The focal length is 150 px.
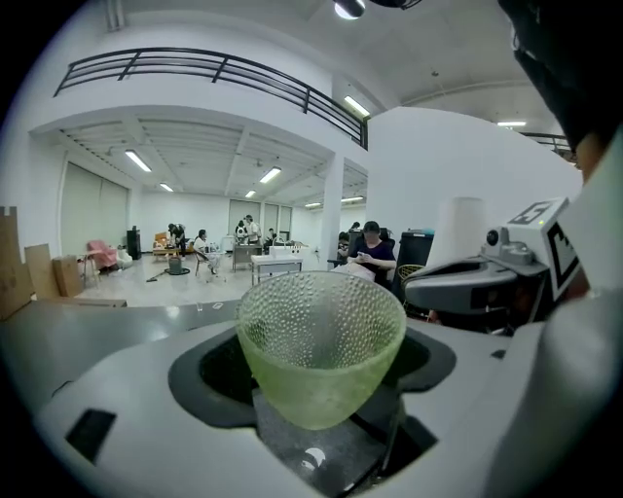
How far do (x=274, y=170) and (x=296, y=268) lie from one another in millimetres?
2256

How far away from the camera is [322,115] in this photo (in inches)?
87.40

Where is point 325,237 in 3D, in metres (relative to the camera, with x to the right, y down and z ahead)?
(0.198, -0.183, 2.591)

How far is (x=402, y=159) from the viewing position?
93.71 inches

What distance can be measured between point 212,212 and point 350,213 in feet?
18.74

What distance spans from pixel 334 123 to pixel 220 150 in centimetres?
239.5

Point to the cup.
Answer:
(322, 340)

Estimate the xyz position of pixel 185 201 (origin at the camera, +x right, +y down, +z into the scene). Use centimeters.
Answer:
(-509.5, -183.6, 458.6)

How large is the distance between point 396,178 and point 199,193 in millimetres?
6752

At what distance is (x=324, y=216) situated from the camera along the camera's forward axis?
8.513ft

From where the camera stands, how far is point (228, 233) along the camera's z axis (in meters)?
5.78

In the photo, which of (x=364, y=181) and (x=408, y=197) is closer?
(x=408, y=197)

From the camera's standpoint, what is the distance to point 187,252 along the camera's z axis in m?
4.88

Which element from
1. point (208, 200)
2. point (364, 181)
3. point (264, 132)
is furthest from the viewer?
point (208, 200)

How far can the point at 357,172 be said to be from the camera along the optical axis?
355.1 cm

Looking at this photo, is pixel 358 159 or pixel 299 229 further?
pixel 299 229

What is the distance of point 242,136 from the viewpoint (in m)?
1.93

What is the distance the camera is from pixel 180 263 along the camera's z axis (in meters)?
3.00
